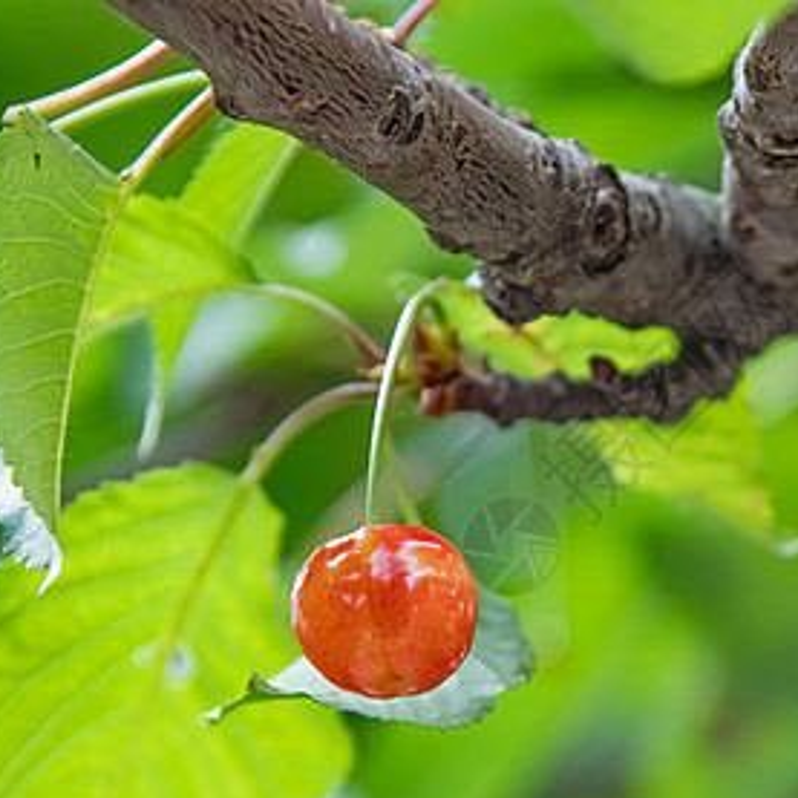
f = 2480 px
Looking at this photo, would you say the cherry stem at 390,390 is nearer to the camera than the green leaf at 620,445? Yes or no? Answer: yes
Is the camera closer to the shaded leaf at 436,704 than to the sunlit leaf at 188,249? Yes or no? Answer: yes
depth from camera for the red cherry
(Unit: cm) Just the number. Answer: 24.1
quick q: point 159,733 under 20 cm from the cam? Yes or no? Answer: no
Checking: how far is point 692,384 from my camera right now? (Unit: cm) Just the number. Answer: 29.2
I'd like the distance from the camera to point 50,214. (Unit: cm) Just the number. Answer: 23.7
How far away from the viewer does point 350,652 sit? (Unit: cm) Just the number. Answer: 24.1
